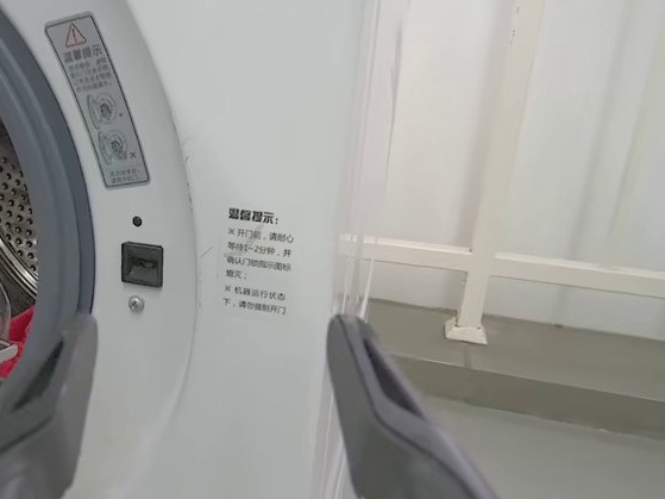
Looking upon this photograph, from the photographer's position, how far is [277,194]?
24.4cm

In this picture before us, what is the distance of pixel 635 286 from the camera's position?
1.049 metres

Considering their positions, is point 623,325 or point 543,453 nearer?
point 543,453

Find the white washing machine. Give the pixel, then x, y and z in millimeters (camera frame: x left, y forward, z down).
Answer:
[242,48], at (35, 228, -80)

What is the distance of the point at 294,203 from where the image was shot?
245 millimetres

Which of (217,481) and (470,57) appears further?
(470,57)

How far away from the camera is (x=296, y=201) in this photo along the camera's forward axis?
24.4 centimetres

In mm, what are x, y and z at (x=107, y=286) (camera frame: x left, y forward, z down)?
(116, 288, 20)

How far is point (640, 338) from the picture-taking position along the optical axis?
3.892ft

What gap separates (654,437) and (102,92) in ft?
3.361

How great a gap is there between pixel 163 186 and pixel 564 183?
3.085 ft

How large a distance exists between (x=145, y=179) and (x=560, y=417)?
92.4 centimetres

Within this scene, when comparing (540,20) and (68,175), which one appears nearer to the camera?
(68,175)

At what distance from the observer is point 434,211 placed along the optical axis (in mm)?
1106

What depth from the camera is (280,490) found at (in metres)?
0.288

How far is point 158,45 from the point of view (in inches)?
9.05

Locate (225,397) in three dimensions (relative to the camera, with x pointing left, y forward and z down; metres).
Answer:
(0.051, 0.276, 0.071)

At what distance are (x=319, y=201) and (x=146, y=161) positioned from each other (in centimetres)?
8.7
